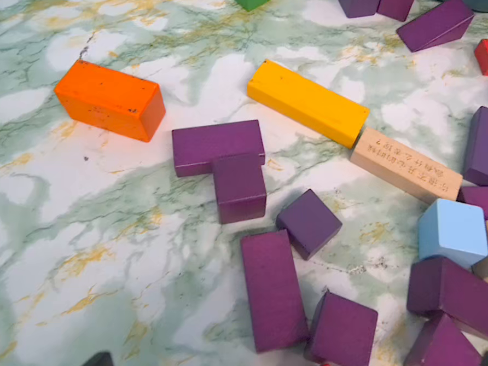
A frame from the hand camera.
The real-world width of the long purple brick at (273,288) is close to 29 mm.
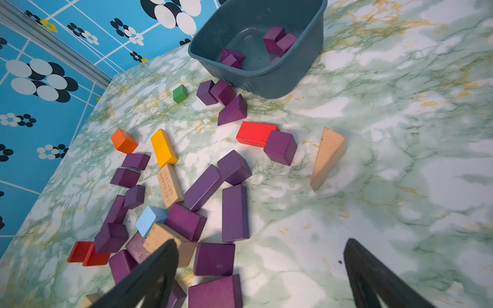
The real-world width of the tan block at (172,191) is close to 29 mm.
